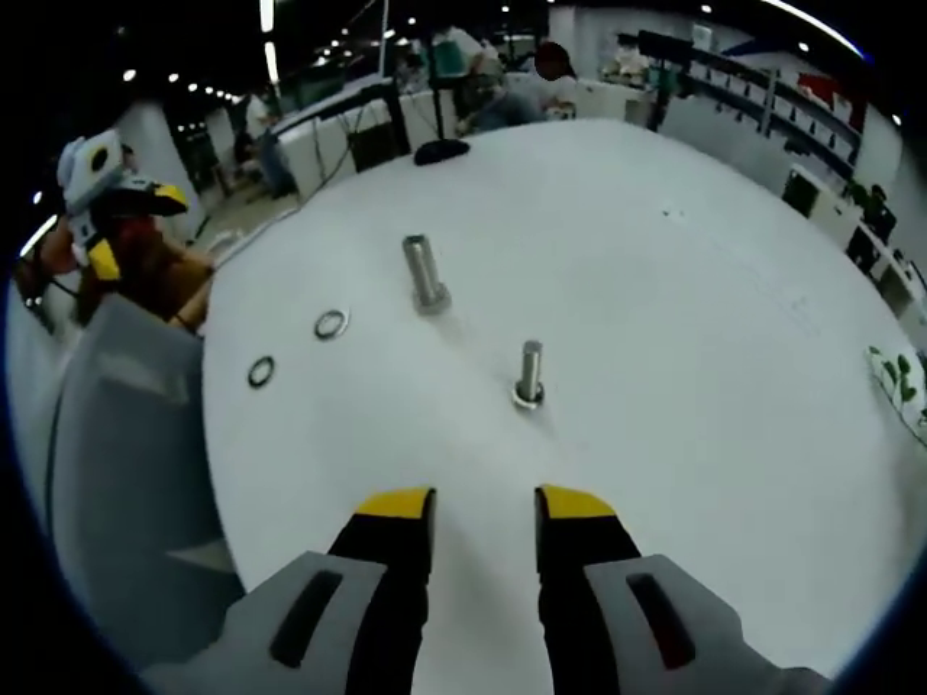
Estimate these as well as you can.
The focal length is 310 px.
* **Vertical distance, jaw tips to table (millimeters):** 40
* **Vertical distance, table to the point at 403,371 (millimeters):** 0
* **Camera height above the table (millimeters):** 178
